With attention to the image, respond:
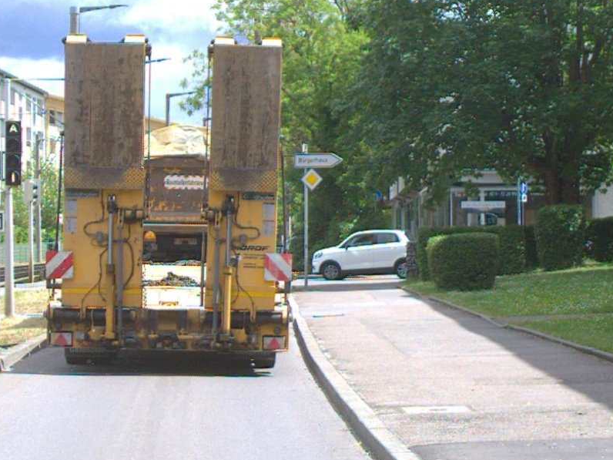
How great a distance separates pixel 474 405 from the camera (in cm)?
2077

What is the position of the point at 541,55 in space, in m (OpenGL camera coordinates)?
(6.01, 4.44, -67.99)

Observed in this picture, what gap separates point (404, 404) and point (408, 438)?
11.2 feet

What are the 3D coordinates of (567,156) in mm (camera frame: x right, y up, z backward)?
(7162, 1991, -72894)

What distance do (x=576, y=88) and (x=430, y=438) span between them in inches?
2151

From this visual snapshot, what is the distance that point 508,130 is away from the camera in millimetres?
68744

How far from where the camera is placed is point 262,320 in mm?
27121

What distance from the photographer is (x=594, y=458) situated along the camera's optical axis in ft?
52.0

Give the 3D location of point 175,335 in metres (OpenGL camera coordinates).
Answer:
(-1.35, -1.08, -27.17)

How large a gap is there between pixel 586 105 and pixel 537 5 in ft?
9.41

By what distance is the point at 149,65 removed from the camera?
26.9 metres

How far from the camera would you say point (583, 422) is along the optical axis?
18.5 meters

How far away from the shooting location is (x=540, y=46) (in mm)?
68157

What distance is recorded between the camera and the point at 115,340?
27102 millimetres

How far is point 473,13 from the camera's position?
6995cm
